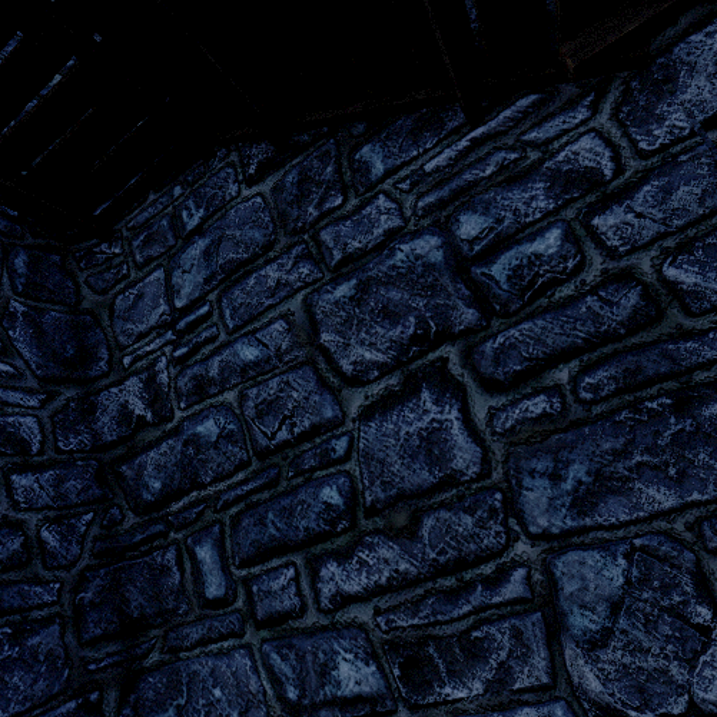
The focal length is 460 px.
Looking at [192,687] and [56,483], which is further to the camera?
[56,483]

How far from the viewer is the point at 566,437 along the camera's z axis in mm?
2427

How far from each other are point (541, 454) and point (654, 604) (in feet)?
2.78

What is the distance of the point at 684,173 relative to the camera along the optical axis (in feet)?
8.11

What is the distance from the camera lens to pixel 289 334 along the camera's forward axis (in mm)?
3360

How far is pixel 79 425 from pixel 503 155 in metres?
3.87

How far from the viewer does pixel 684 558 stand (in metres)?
2.10

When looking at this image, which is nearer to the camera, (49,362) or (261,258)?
(261,258)

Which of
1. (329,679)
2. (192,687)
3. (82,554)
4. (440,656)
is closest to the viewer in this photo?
(440,656)

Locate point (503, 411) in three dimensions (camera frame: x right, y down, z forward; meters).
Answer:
(0.82, 0.31, 2.60)

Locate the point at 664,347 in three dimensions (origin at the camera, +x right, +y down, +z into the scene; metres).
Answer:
(1.54, -0.05, 2.33)

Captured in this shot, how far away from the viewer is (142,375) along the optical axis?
3958 mm

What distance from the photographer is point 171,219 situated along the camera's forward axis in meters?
4.19

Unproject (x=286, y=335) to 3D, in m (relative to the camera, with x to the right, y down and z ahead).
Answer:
(-0.52, -0.16, 3.37)

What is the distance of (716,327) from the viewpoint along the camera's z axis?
226 centimetres

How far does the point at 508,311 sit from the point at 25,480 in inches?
143

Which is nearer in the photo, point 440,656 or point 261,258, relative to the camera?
point 440,656

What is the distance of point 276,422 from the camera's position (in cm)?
325

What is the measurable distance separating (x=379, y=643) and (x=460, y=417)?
4.69 ft

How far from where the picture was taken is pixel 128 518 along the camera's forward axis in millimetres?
3625

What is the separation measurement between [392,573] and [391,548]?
0.14 meters

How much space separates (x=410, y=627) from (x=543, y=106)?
3.18 m

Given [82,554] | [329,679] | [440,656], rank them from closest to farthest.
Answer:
[440,656] < [329,679] < [82,554]
